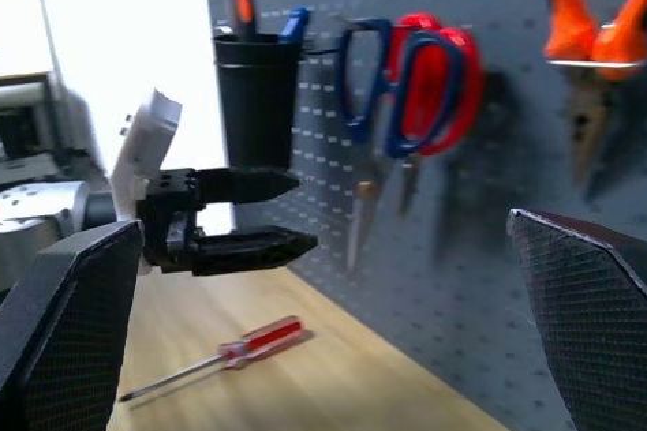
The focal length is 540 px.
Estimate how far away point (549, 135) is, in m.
0.29
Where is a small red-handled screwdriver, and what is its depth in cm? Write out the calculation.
Location: (284, 333)
Opposite edges: (124, 402), (302, 326)
Span in the image = sqrt((302 - 124)**2 + (402 - 326)**2) = 194 px
Real span ~ 18.1 cm
Distance = focal length * real span / span in the image = 540 * 18.1 / 194 = 50.4 cm
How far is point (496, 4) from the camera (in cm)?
30.5
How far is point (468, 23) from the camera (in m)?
0.32
